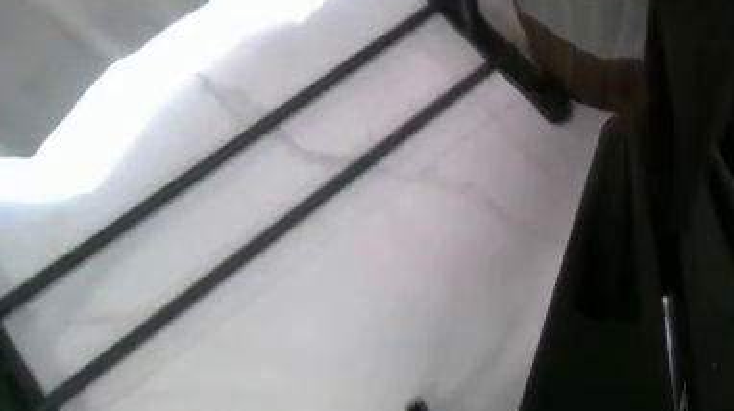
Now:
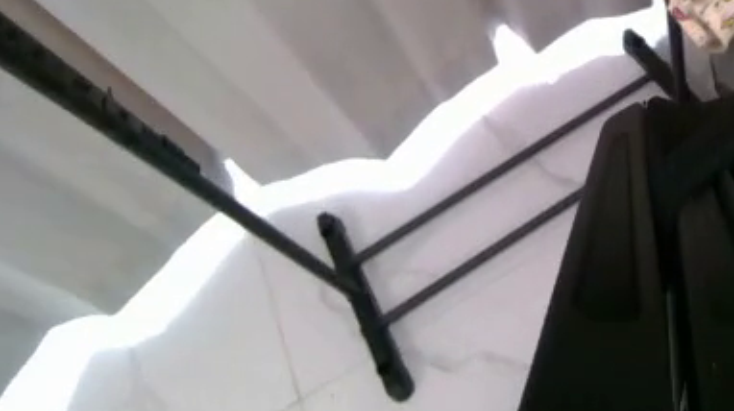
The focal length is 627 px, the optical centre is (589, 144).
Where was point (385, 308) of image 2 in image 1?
[49, 384]
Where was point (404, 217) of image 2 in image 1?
[76, 238]
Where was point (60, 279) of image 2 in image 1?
out of view
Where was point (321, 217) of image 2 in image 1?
out of view
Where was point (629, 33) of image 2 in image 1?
out of view
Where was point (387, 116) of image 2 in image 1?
[11, 89]
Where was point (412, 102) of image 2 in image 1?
[66, 63]
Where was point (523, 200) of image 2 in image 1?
[266, 192]
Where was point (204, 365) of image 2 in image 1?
out of view
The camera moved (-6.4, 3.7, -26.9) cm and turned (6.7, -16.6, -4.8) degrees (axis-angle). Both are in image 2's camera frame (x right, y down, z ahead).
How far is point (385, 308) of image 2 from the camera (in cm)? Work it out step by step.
Same point in image 1: (49, 384)
Lens distortion: small
Corrected for the turn = (49, 384) rotated by (-6.7, 16.6, 4.8) degrees = (276, 387)
Shift in x = 276 - 385 = -109 px
Pixels from centre = 276 - 589 = -313 px
Depth = (focal length · move right - pixels from centre · move ahead) / shift = (627 · (-6.4) - (-313) · (-26.9)) / (-109) = (-4012.8 - 8419.7) / (-109) = -12432.5 / (-109) = 114.1 cm
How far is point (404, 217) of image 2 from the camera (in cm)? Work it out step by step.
Same point in image 1: (76, 238)
Lens distortion: small
Corrected for the turn = (76, 238) rotated by (-6.7, 16.6, 4.8) degrees = (313, 262)
Shift in x = 313 - 404 = -91 px
Pixels from centre = 313 - 589 = -276 px
Depth = (focal length · move right - pixels from centre · move ahead) / shift = (627 · (-6.4) - (-276) · (-26.9)) / (-91) = (-4012.8 - 7424.4) / (-91) = -11437.2 / (-91) = 125.7 cm
